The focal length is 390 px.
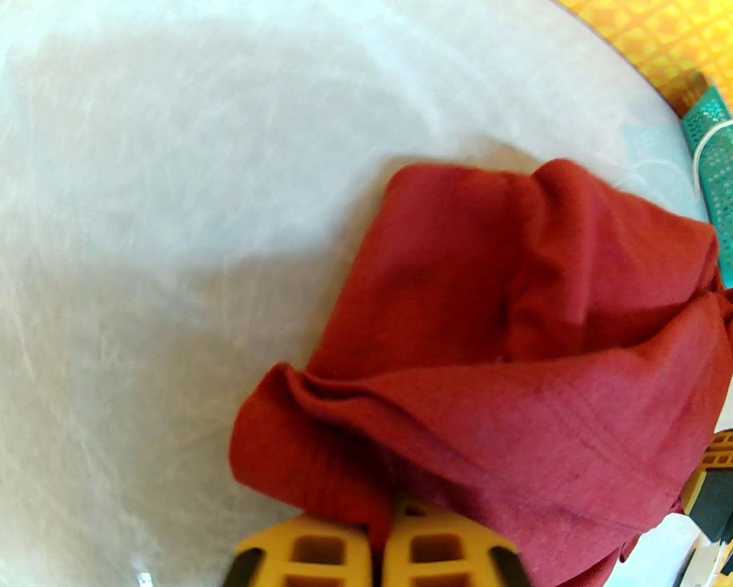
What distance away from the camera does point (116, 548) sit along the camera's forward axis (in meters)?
0.075

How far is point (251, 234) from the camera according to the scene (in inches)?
4.26

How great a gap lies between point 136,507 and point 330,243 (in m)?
0.100

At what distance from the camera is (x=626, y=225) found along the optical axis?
127 mm

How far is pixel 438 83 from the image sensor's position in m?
0.150

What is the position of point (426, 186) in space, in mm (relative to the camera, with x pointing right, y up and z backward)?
(20, 41, -126)

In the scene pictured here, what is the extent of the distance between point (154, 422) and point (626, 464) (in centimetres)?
14.7

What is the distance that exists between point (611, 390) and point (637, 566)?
8.93 inches

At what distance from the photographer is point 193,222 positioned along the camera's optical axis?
102 millimetres

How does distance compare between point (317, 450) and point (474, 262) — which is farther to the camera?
point (474, 262)

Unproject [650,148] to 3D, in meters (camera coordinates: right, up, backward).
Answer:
(0.268, 0.150, -0.258)

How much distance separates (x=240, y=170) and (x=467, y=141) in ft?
0.314

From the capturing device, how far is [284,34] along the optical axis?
0.124 meters

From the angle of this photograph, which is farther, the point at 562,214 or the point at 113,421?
the point at 562,214

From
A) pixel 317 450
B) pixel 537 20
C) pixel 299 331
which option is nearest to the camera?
pixel 317 450

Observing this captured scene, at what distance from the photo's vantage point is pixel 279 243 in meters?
0.111

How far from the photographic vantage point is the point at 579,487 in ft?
0.300

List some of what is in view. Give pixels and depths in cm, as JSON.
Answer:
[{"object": "shirt", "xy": [515, 320], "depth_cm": 11.8}]
